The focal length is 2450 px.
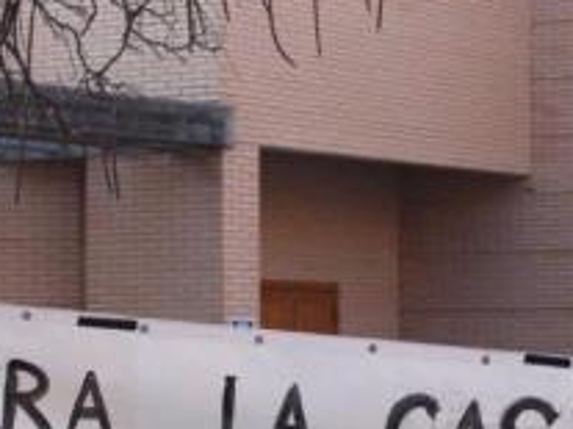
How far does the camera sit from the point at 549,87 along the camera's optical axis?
24847 millimetres

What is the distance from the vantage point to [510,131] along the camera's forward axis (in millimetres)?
24605

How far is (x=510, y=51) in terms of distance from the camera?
24551 mm

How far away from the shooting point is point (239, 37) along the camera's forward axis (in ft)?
67.6

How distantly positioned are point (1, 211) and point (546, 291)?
234 inches

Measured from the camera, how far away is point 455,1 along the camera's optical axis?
77.6 ft

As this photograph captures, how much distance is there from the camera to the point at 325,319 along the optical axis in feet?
78.7

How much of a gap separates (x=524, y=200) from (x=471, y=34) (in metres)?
2.02

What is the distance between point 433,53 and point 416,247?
2766mm

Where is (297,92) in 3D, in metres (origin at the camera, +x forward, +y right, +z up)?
(21.31, 0.10, 1.05)

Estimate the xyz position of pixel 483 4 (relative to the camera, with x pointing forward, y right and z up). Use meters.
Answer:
(24.11, 1.93, 2.07)

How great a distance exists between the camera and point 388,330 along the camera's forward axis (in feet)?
82.7

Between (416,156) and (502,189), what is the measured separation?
2180 millimetres

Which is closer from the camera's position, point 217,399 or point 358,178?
point 217,399

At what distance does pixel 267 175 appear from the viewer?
22902 millimetres

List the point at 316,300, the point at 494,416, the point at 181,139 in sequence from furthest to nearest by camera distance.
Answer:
the point at 316,300 → the point at 181,139 → the point at 494,416

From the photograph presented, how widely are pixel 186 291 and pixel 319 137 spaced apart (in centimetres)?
202

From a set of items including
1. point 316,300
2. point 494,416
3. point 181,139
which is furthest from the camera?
point 316,300

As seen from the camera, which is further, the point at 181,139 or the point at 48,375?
the point at 181,139

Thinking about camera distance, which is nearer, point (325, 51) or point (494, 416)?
point (494, 416)

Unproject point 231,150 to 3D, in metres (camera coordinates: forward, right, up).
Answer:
(20.48, -0.46, 0.53)

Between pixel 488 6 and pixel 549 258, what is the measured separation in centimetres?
265

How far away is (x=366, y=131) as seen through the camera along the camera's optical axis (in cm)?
2233
